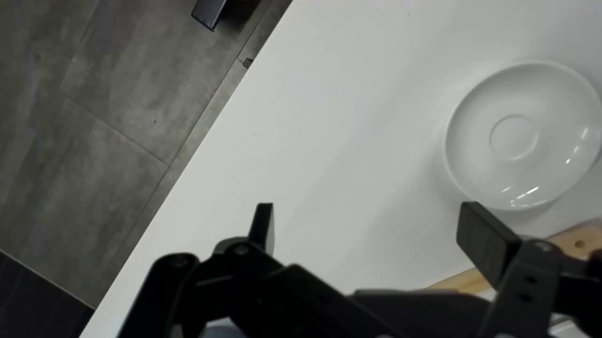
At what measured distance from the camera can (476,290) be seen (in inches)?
12.47

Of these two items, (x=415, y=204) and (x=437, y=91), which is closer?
(x=437, y=91)

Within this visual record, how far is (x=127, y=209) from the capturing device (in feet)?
4.073

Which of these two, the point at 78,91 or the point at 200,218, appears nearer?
the point at 200,218

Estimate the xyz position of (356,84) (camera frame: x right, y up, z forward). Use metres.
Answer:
(0.044, 0.071, 0.283)

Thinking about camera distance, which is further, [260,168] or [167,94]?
[167,94]

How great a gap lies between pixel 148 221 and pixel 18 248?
562 millimetres

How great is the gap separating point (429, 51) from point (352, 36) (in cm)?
6.1

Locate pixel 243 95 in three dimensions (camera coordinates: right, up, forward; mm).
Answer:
(-51, 64, 294)

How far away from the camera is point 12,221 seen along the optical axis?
1.307 metres

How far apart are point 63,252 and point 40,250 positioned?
97mm

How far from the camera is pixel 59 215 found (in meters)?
1.277

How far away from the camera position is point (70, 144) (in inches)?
47.01

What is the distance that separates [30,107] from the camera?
1172 millimetres

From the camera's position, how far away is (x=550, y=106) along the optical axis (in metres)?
0.269

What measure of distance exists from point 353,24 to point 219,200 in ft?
0.632

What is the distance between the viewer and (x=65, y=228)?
128.8 cm

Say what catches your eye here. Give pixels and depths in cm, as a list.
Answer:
- handle [461, 281]: 31.9 cm
